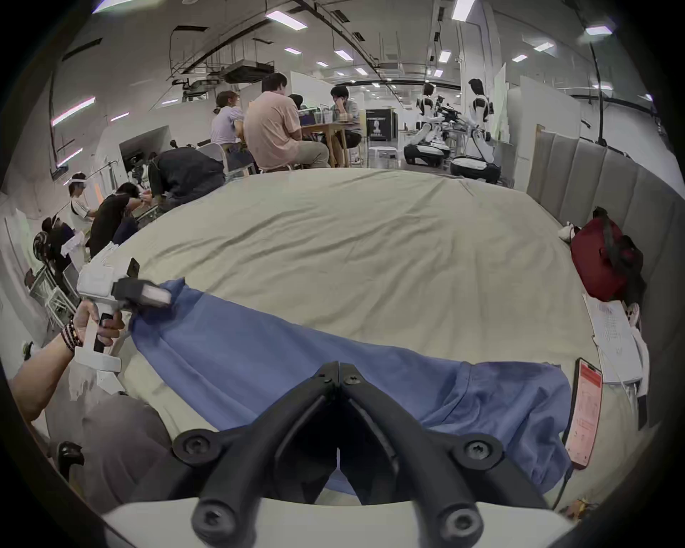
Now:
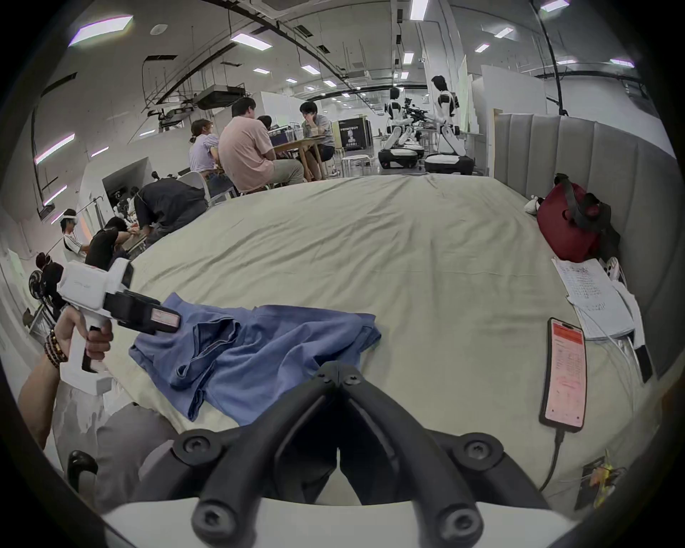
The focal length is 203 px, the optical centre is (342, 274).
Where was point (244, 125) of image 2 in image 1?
[274, 101]
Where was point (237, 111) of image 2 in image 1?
[267, 86]
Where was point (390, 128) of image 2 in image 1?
[419, 124]
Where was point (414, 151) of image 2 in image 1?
[441, 150]
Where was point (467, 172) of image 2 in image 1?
[492, 180]
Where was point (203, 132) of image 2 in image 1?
[228, 104]
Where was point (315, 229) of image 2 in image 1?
[348, 222]
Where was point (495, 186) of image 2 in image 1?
[530, 204]
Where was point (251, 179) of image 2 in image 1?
[274, 157]
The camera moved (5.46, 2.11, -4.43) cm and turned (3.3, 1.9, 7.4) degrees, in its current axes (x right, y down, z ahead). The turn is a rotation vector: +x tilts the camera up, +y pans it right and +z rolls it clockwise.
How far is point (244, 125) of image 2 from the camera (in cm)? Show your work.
Match in image 1: (274, 101)
Lens distortion: too large to triangulate
Depth by eye ~ 117.8 cm
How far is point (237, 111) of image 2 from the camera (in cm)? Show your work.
Match in image 1: (267, 86)
Lens distortion: too large to triangulate
Depth by eye ~ 117.0 cm
